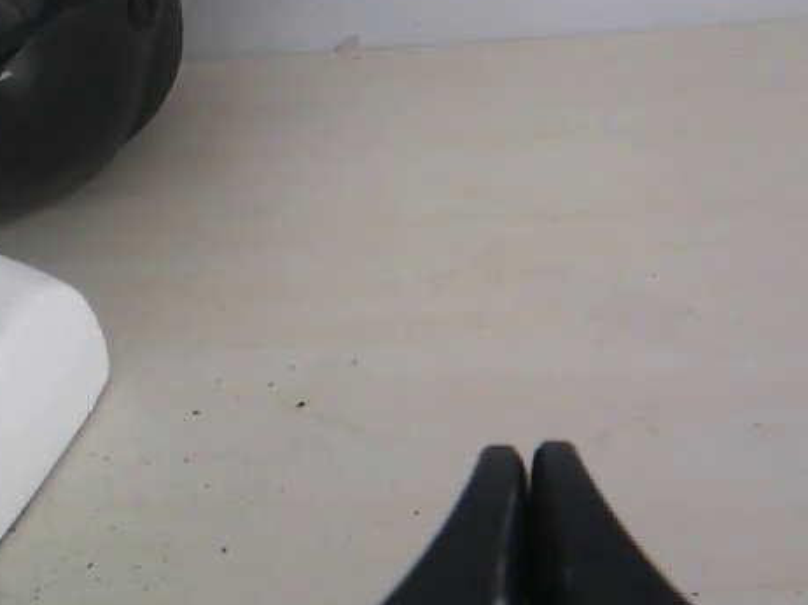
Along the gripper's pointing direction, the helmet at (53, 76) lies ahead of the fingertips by 34 cm.
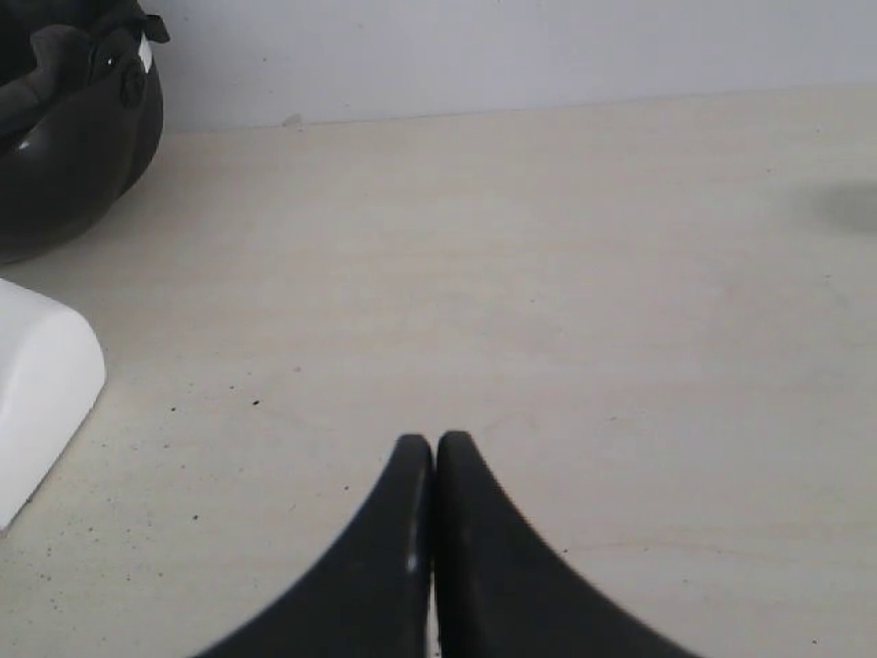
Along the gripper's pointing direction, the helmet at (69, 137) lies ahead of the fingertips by 34 cm.
